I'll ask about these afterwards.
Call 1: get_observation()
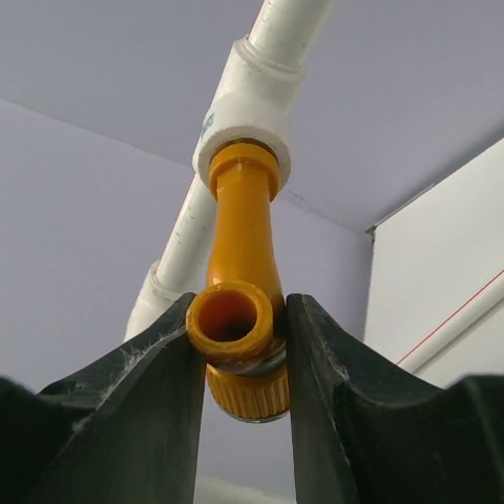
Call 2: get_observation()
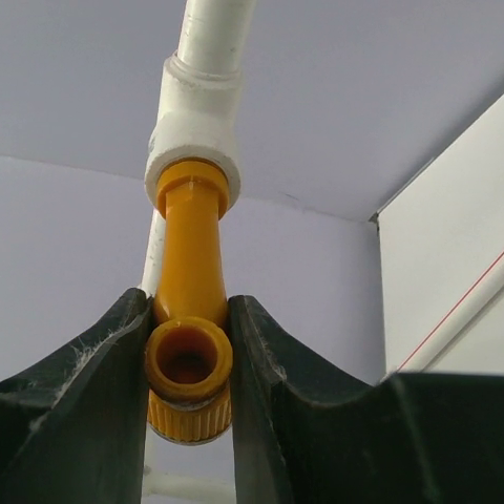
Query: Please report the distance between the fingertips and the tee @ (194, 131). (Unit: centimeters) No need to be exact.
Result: ~7 cm
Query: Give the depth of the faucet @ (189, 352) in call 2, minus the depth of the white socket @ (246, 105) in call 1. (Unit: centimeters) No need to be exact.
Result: -6 cm
